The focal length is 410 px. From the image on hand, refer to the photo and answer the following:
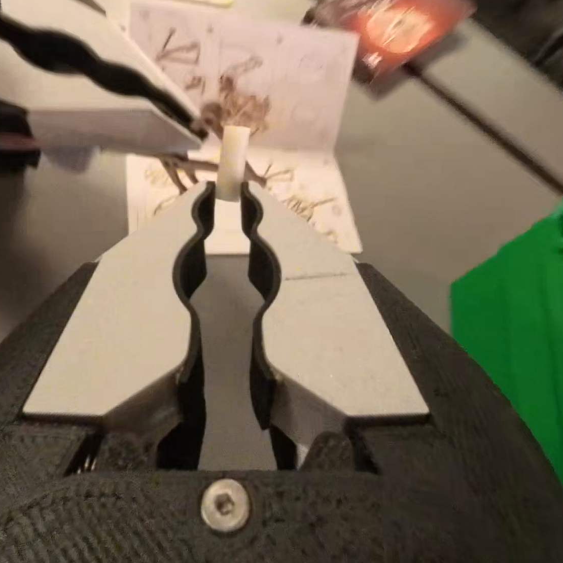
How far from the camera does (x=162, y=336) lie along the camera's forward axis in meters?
0.078

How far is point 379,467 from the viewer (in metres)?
0.065

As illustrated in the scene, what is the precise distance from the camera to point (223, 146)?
13.9 cm

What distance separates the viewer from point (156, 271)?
0.091 metres

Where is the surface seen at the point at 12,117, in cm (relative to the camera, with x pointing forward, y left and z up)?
(12.5, 9.4, 5.7)

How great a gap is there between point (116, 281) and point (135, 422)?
0.033 meters

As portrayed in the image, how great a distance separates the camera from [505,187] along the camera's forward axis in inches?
15.59

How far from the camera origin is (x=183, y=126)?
15.1cm

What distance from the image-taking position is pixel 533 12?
7.437ft

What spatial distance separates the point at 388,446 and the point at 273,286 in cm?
3.9

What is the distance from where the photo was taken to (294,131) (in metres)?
0.305

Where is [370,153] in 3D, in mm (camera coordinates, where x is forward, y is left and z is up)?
(347, -73, 111)

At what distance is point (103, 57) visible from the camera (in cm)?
14.0

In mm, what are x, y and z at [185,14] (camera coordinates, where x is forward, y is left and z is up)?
(239, 63, 176)
